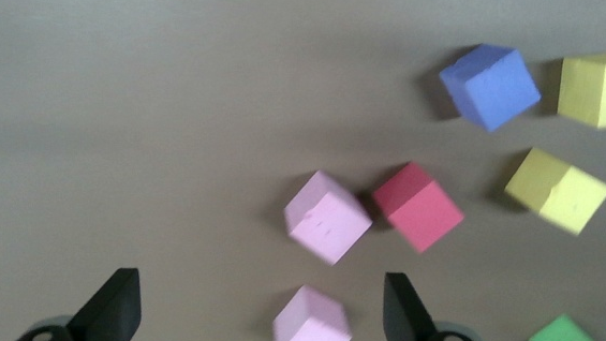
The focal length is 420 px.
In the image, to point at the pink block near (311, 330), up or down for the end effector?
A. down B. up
A.
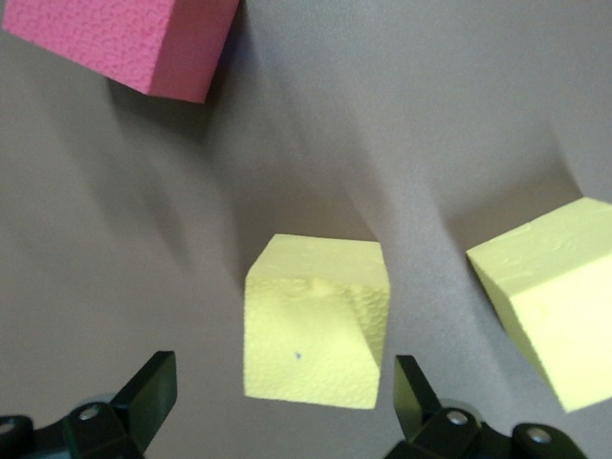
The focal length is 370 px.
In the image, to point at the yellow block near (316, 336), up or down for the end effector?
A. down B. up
B.
